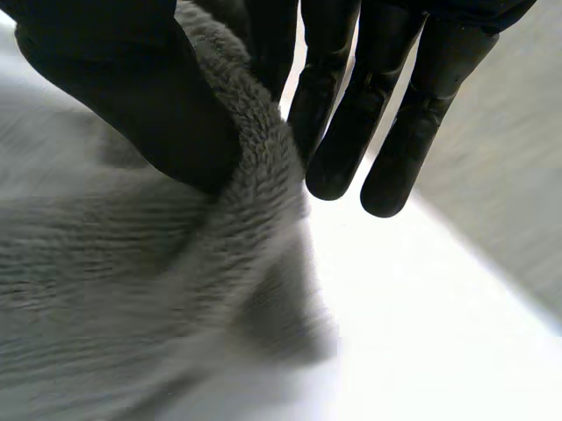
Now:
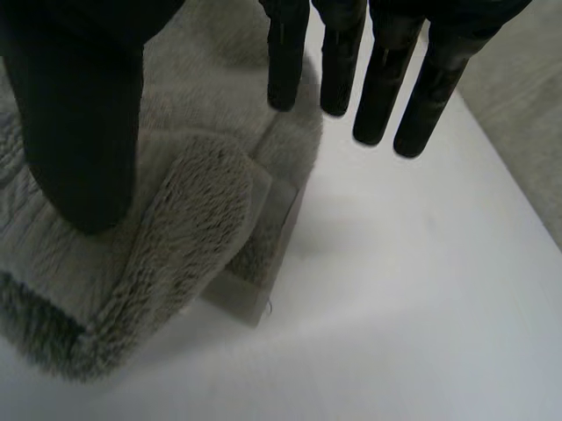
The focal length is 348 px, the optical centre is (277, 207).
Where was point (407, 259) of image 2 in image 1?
out of view
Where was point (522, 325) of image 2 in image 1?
out of view
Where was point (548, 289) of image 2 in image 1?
out of view
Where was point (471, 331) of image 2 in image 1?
out of view
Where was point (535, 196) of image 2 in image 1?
out of view
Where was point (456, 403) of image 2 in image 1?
out of view
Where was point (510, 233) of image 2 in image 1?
out of view
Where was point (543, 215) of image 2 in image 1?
out of view
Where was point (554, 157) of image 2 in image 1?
out of view
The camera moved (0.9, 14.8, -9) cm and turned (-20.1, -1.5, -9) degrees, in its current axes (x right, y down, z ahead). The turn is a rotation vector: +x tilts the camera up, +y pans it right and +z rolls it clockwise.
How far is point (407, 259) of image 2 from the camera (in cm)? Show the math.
In image 1: out of view, so can't triangulate
Estimated depth ≈ 29.6 cm
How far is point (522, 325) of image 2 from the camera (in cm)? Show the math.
In image 1: out of view, so can't triangulate
Estimated depth ≈ 34.8 cm
